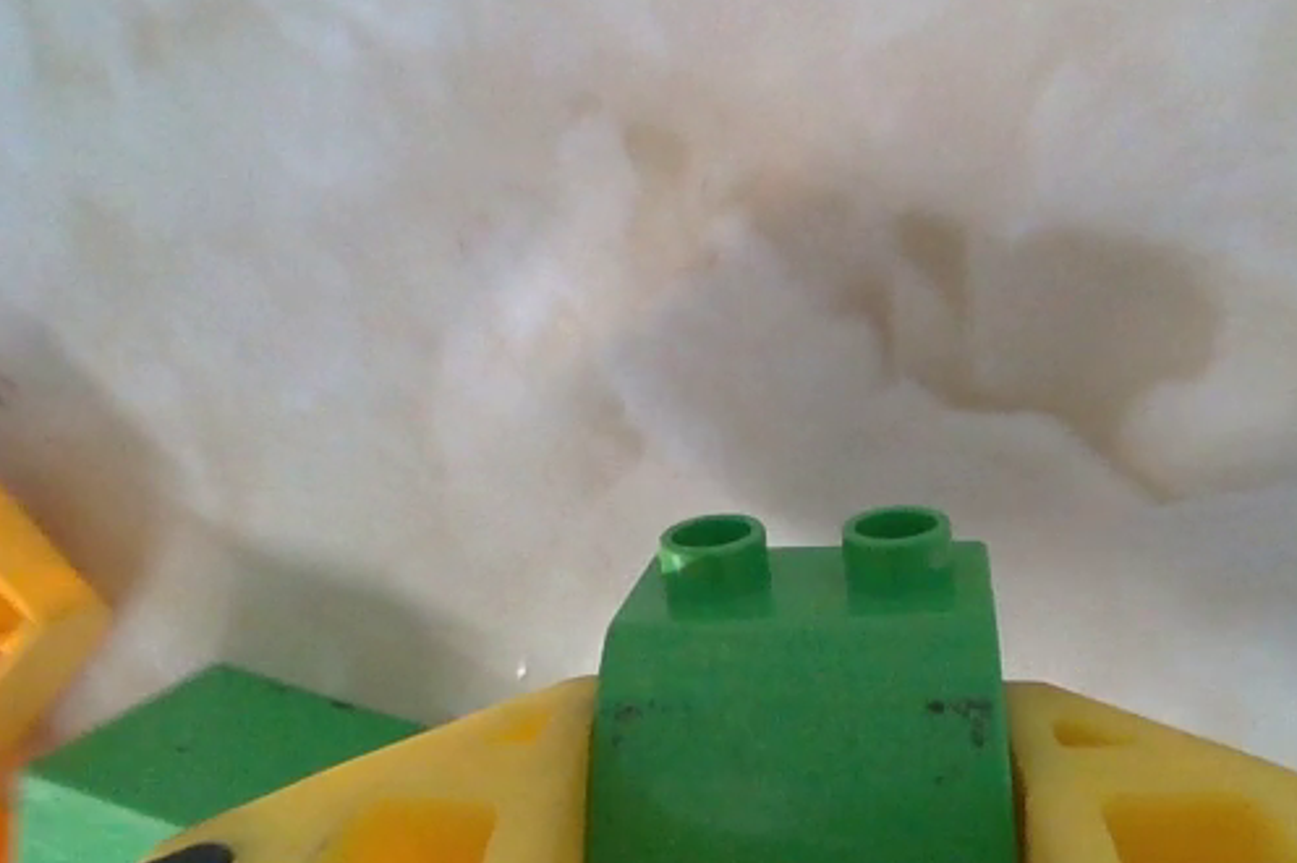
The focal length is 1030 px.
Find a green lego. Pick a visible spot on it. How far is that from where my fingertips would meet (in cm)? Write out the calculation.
Where the fingertips would meet: pixel (789, 737), depth ~ 9.3 cm
Green lego: pixel (801, 770), depth ~ 7.9 cm
Ahead = object depth - fingertip depth = 7.9 - 9.3 = -1.4 cm
Right of the fingertips ~ 0.1 cm
Down from the fingertips ~ -0.3 cm
Distance = sqrt(ahead**2 + right**2 + down**2) = sqrt((-1.4)**2 + 0.1**2 + (-0.3)**2) = 1.4 cm
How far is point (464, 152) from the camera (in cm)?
13.5
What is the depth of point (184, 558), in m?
0.15
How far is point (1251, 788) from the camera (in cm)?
7.1
